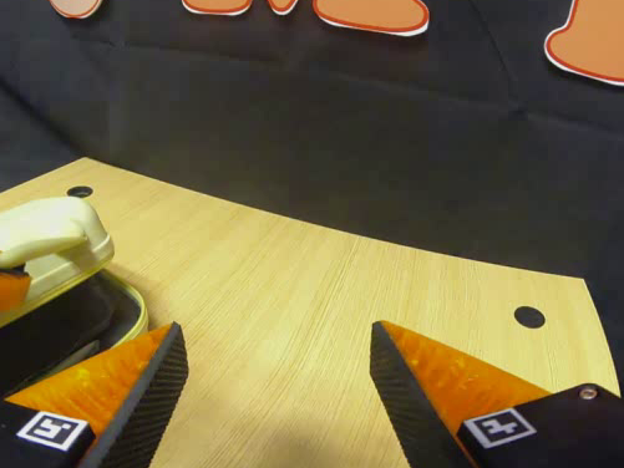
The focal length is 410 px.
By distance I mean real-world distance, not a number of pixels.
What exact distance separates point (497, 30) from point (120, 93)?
2.151ft

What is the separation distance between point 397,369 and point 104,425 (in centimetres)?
9.0

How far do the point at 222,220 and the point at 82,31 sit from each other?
501 mm

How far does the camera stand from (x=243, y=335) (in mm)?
476

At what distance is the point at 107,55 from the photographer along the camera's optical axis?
597 mm

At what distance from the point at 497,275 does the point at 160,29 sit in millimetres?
726

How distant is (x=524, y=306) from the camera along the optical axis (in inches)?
21.83

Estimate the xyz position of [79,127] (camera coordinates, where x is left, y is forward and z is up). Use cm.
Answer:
(51.7, 74.8, 25.0)

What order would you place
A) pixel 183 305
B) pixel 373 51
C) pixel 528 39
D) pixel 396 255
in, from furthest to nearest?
pixel 396 255, pixel 183 305, pixel 373 51, pixel 528 39

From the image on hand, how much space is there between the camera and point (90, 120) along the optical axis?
72.1cm

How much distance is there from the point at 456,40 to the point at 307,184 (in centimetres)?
34.8

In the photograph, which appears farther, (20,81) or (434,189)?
(20,81)

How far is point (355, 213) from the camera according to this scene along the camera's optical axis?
2.154 ft

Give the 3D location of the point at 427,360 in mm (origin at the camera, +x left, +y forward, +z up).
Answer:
(-40, 127, -50)

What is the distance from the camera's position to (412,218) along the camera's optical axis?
2.055 ft

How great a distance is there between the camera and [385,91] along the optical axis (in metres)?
0.496

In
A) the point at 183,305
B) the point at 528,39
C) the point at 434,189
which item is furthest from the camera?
the point at 434,189

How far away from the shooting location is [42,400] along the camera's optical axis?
87 mm

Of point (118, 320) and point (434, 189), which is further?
point (434, 189)

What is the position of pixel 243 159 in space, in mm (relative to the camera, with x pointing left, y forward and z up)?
(116, 658, 141)

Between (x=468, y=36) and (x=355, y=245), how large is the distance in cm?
40.5

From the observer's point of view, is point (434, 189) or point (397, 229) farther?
point (397, 229)

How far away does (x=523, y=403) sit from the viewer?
86mm
